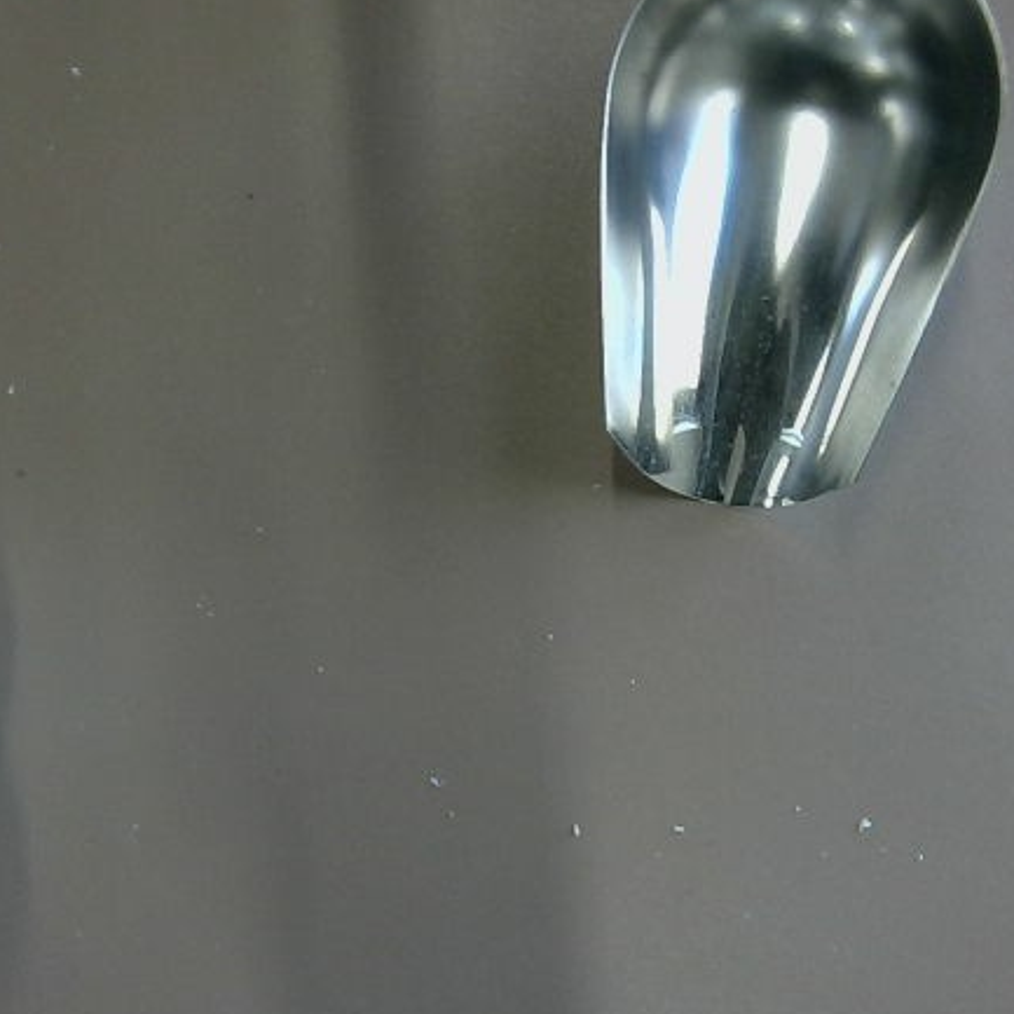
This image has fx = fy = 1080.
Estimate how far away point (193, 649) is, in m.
0.32
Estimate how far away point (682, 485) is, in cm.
30.1
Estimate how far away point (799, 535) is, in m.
0.31
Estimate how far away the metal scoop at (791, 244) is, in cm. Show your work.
True size ~ 9.1 cm
Endpoints: (603, 244), (958, 244)
Size in pixels = 958 - 603 = 355 px
Depth = focal length * true size / size in pixels = 1080 * 9.1 / 355 = 27.7 cm
